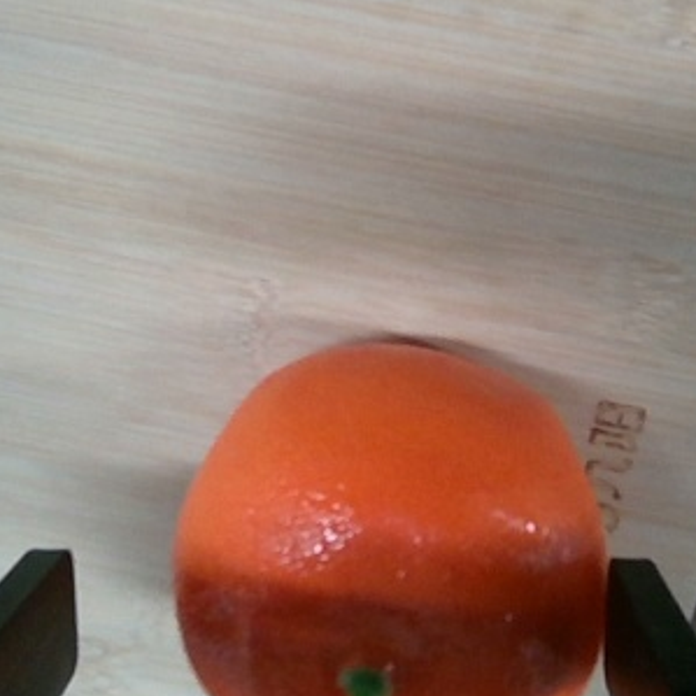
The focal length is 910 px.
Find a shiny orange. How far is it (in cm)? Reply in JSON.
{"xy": [392, 562], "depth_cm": 13.2}
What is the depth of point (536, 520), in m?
0.139
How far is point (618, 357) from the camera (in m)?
0.180
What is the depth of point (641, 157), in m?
0.169
